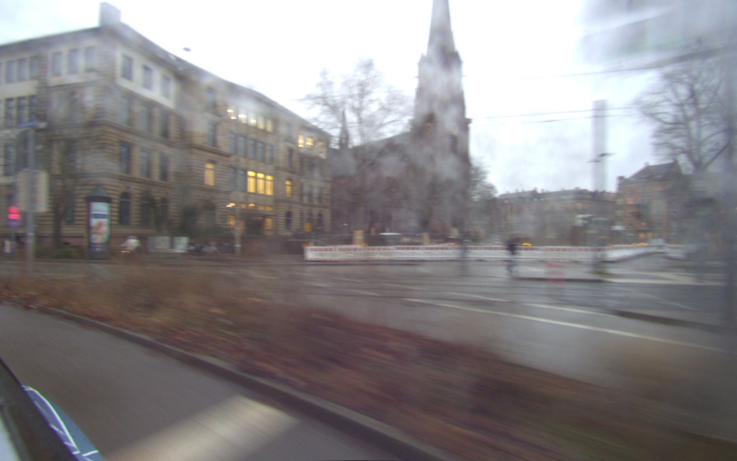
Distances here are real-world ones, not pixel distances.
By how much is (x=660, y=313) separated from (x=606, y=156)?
10.4 metres

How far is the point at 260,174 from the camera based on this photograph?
52.6 meters

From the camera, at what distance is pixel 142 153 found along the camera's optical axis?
125ft

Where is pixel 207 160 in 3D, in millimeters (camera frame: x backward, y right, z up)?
(-43827, -17733, 7656)

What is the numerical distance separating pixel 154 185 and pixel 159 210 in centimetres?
358

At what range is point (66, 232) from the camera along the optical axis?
114 feet

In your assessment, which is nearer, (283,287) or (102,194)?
(283,287)

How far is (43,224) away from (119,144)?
9974mm

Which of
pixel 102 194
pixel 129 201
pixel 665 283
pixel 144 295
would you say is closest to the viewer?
pixel 144 295

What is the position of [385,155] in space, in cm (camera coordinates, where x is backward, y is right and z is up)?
(-4209, 245, 783)

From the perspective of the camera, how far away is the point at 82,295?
26.1 ft

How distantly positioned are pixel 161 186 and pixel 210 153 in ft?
22.7

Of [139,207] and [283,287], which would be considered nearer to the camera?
[283,287]

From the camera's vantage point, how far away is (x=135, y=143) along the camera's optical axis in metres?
36.9

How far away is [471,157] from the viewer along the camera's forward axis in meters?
49.2

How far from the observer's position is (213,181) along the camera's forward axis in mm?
45182

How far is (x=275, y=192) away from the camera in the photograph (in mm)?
55308

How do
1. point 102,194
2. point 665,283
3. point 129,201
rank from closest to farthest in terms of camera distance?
point 665,283 → point 102,194 → point 129,201

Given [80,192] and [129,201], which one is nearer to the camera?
[80,192]

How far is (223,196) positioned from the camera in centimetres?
4598

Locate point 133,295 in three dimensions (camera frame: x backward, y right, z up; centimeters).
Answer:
(-823, -494, -138)

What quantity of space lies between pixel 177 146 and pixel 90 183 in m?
13.1

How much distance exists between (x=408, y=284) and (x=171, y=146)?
121 ft
